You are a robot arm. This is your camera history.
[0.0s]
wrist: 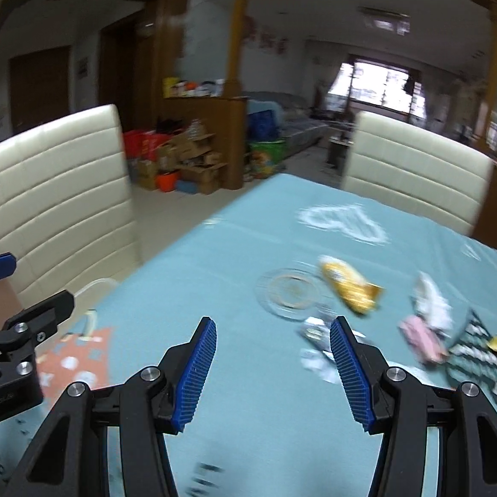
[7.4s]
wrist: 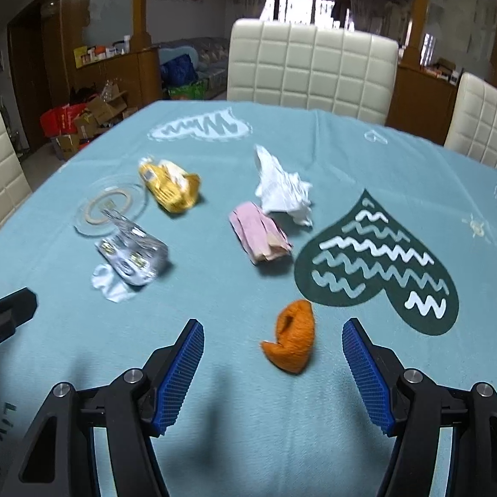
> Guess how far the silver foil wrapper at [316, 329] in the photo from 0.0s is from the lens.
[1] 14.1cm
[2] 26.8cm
2
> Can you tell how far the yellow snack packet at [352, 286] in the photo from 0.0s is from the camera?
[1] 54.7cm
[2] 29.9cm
2
